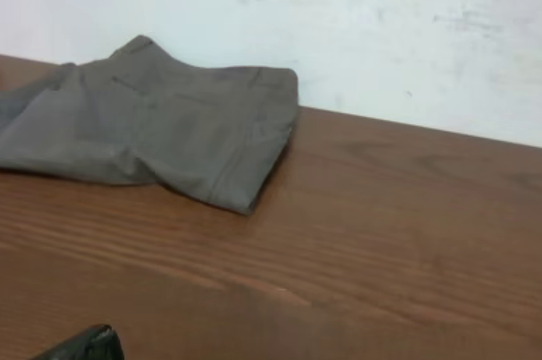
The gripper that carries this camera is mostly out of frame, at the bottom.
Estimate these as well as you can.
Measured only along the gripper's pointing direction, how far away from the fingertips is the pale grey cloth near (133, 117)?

The approach-axis offset between the TCP and the pale grey cloth near (133, 117) is 14.9 inches.

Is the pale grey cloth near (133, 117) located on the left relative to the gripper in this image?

yep

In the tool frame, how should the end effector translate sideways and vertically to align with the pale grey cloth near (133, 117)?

In the gripper's own frame, pointing the fingers straight at the pale grey cloth near (133, 117) calls for a shift of 8.3 inches to the left and 2.7 inches down.

